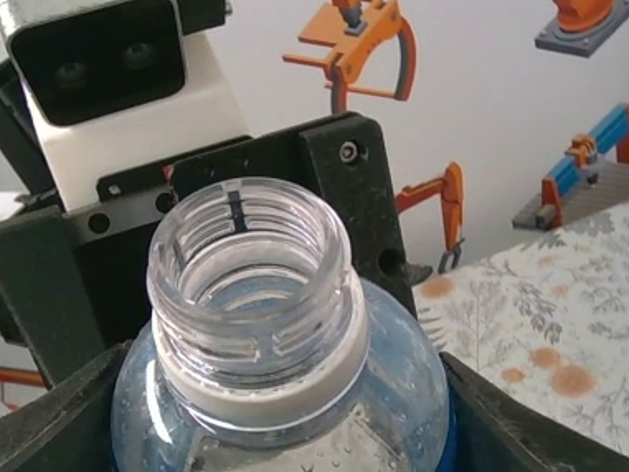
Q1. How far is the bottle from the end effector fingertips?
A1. 49 mm

